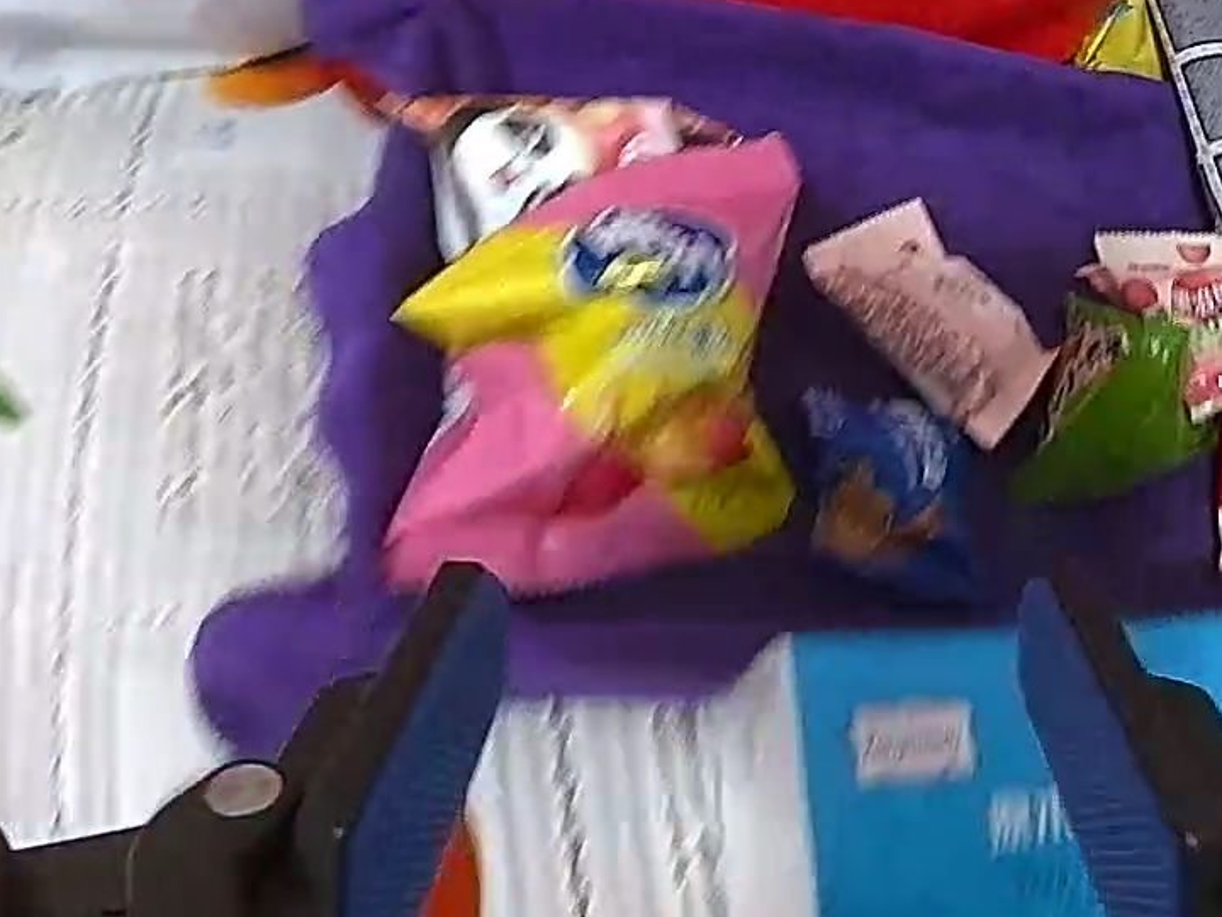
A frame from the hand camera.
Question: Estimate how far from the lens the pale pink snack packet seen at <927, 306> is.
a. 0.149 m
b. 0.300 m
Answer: b

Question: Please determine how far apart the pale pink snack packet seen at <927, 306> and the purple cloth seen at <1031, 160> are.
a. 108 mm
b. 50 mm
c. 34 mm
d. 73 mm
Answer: a

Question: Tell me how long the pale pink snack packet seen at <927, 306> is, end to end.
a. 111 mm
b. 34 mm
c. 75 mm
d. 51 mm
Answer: c

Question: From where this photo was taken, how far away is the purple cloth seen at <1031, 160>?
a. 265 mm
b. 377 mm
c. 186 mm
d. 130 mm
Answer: b

